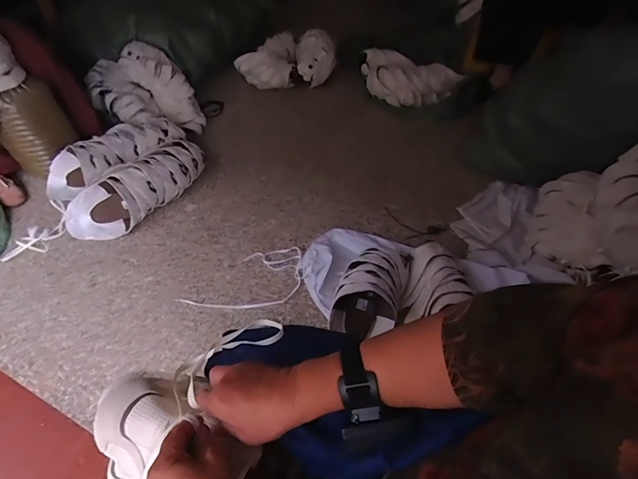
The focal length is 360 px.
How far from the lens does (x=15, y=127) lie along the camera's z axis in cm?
109.3

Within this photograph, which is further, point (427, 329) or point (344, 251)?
point (344, 251)

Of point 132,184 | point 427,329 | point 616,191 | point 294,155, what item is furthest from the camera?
point 294,155

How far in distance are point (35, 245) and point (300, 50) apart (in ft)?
4.217

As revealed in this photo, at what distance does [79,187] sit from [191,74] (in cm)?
65.8

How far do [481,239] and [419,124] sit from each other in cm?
42.5

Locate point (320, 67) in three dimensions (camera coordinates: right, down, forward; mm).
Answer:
(6, -708, 1469)

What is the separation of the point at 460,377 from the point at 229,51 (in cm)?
171.6

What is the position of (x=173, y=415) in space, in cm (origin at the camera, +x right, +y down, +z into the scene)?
(-16.1, 19.4, 39.4)

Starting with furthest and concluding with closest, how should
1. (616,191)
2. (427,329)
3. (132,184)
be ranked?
(132,184) → (616,191) → (427,329)

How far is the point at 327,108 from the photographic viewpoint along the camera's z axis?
143.6 cm

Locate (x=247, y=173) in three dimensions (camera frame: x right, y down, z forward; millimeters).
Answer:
(-249, -230, 1253)

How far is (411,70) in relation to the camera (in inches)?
53.63

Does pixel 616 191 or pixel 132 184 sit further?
pixel 132 184

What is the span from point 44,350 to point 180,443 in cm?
78.8

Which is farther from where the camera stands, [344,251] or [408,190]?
[408,190]

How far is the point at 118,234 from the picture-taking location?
3.583 feet

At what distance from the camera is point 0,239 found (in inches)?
42.93

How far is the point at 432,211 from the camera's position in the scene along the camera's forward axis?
3.654 ft

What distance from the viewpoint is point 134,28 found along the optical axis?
4.719 feet

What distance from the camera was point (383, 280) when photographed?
0.833 m

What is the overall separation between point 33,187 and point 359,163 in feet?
3.665

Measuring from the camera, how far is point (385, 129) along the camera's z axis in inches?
49.81
